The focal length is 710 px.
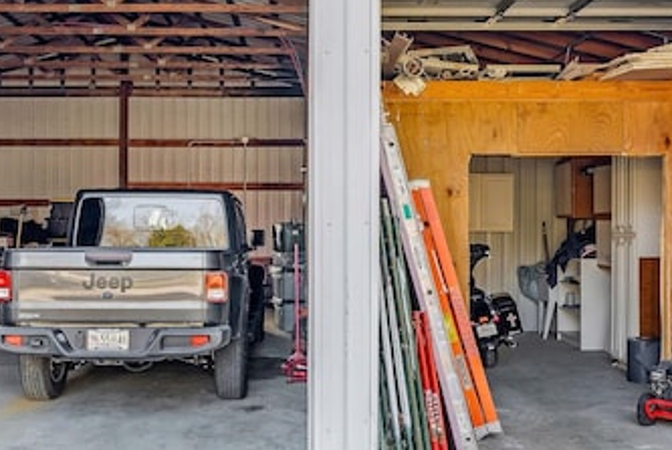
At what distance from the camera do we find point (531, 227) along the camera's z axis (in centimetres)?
984

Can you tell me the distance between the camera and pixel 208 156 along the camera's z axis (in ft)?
44.4

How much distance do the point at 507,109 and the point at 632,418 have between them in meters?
2.66

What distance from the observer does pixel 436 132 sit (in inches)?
237

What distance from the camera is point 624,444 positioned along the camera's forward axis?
15.3 feet

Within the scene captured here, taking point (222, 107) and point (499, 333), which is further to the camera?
point (222, 107)

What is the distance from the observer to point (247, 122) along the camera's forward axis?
1354cm

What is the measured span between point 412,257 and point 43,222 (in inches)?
426

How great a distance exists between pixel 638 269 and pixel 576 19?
259cm

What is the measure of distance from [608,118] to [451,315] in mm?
2647

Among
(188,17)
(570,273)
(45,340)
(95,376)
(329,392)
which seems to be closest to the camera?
(329,392)

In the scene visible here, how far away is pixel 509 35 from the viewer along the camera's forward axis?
759 cm

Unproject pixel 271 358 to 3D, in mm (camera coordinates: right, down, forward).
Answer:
(-700, 1442, 7662)

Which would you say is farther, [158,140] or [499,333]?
[158,140]

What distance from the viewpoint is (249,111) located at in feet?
44.5

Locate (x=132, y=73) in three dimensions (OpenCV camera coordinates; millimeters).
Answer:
(-3579, -2647, 12563)

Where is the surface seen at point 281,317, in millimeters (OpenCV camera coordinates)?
(-688, 1172, 8945)

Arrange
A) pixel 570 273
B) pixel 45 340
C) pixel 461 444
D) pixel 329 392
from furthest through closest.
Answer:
pixel 570 273 → pixel 45 340 → pixel 461 444 → pixel 329 392

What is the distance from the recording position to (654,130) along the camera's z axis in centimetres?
618

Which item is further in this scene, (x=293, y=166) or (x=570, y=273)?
(x=293, y=166)

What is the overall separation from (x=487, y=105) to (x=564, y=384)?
2561mm

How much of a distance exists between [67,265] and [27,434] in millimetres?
1184

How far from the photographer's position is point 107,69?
12.4m
